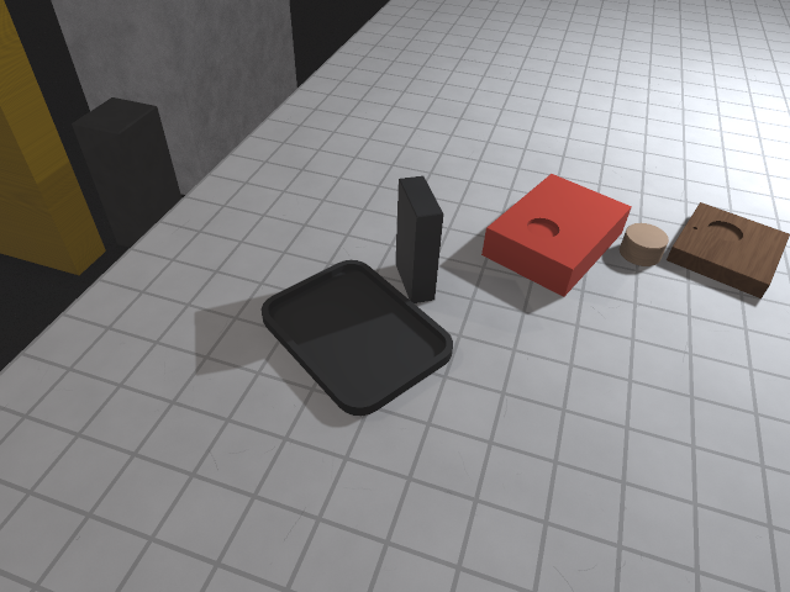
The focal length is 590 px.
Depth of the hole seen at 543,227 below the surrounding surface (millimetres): 5 millimeters
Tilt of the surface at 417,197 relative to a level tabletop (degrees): 1°
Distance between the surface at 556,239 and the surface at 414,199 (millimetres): 148 millimeters
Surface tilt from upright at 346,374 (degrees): 90°
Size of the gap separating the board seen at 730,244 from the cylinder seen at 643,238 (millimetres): 5 millimeters
